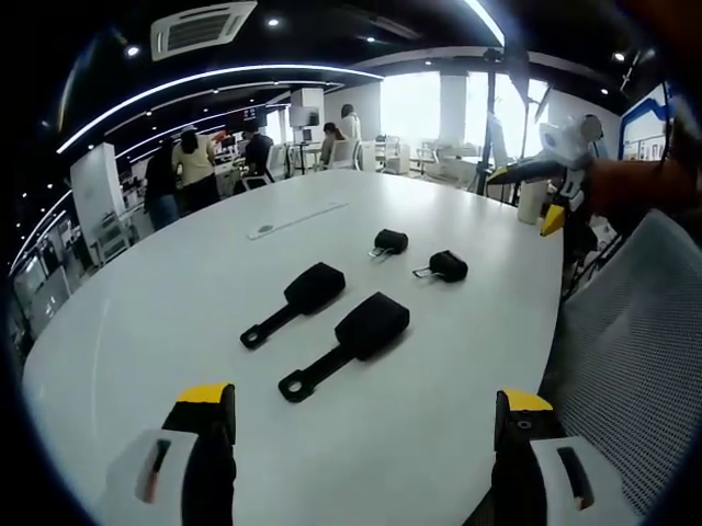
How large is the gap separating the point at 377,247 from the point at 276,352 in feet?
0.817

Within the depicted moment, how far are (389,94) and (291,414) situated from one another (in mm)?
5984

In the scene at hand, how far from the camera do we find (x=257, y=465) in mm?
128

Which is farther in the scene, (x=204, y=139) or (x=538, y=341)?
(x=204, y=139)

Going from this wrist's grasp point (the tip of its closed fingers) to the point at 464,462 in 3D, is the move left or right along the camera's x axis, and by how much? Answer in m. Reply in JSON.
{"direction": "right", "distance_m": 0.078}

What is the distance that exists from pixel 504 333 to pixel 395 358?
0.138 meters

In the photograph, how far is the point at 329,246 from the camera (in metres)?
0.410

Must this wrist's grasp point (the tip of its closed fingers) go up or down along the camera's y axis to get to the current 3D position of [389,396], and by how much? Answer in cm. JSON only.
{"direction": "down", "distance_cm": 4.5}

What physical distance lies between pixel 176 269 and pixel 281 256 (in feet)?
0.807

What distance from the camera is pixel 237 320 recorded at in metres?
0.261

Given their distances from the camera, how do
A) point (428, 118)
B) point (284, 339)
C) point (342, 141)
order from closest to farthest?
point (284, 339), point (342, 141), point (428, 118)

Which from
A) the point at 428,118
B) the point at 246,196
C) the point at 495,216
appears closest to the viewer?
the point at 495,216

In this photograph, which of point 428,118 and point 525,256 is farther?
point 428,118

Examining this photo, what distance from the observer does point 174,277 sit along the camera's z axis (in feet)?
1.108

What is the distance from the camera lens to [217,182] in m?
2.181

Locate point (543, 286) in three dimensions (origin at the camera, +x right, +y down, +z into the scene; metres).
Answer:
(0.301, 0.010, 0.302)

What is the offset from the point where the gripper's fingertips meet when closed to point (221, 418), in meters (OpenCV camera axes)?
(-0.058, -0.006, -0.050)

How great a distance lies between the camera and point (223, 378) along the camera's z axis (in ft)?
0.637

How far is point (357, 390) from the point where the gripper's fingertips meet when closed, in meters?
0.089

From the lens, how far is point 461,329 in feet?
0.814

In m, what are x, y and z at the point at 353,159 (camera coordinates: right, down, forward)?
(-0.127, -1.615, 2.790)

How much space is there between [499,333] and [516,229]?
0.388 metres

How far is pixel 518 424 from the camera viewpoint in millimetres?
61

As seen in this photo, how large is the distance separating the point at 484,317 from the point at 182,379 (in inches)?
14.43

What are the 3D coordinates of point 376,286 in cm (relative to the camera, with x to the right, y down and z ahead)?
(1.8, 0.8, 31.4)

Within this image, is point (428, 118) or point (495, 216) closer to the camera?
point (495, 216)

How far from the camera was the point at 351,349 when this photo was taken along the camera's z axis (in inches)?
8.89
